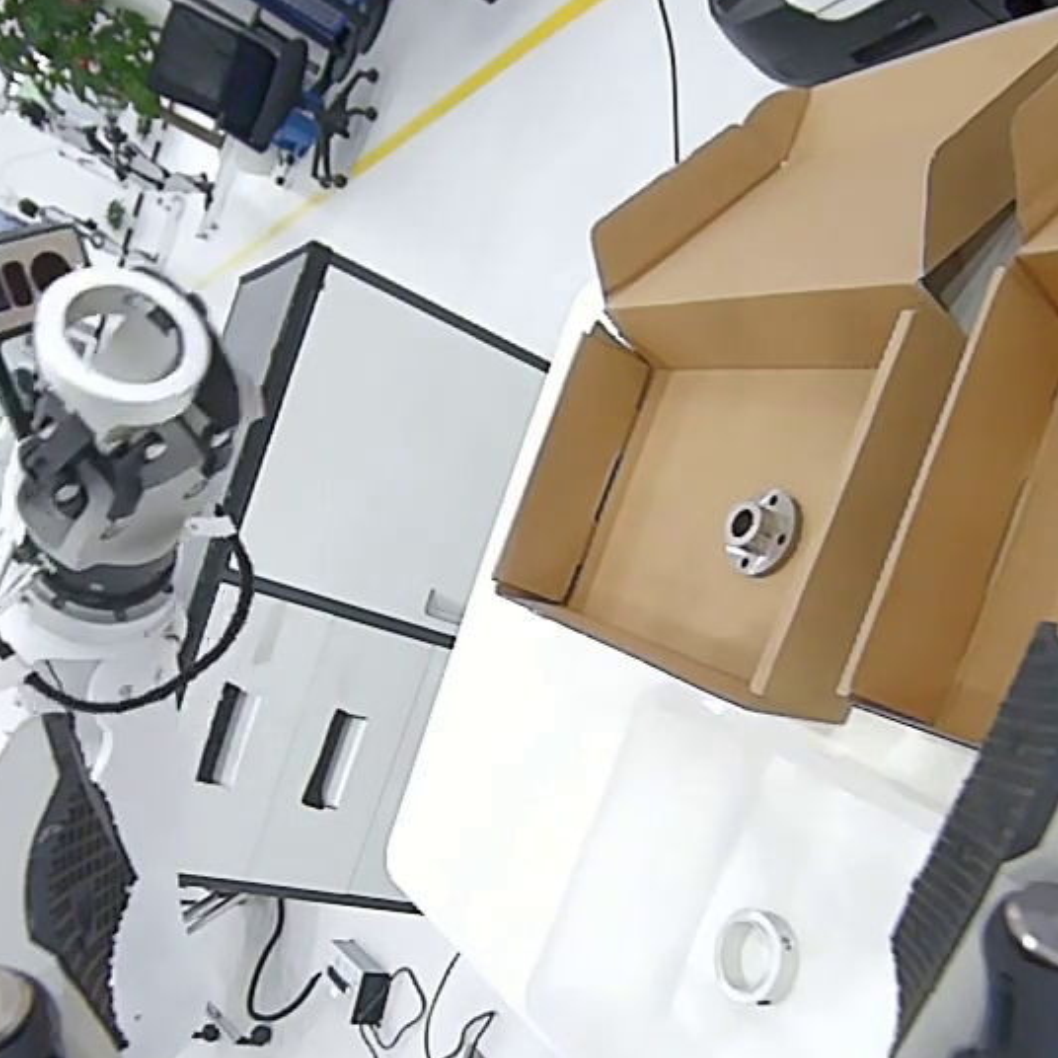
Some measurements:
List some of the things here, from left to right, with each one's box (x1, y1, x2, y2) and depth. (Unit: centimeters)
black office chair: [148, 2, 377, 189]; 344.3 cm
white ring: [713, 908, 797, 1007]; 51.7 cm

